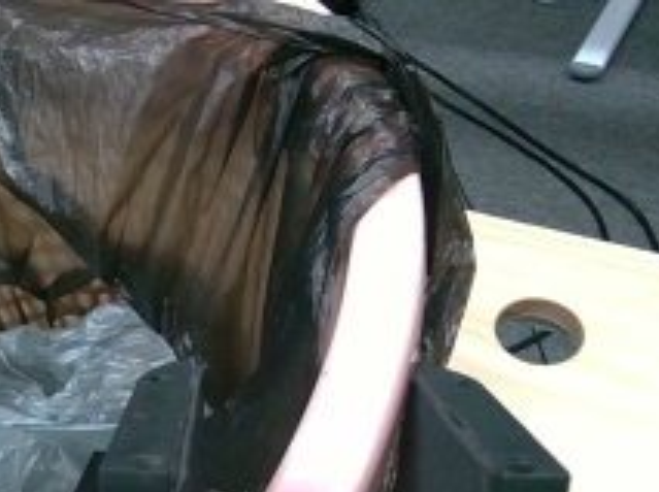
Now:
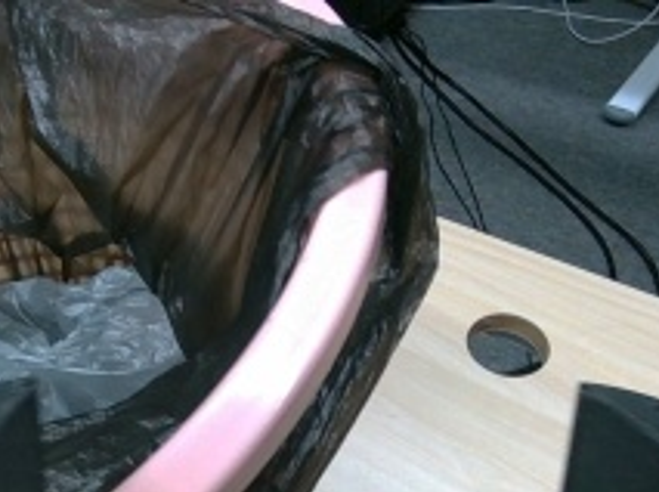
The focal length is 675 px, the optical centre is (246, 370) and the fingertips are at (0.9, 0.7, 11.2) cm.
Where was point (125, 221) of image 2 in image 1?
[115, 259]
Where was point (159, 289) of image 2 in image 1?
[162, 327]
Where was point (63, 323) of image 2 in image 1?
[58, 372]
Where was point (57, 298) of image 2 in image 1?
[48, 347]
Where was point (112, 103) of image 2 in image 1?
[86, 134]
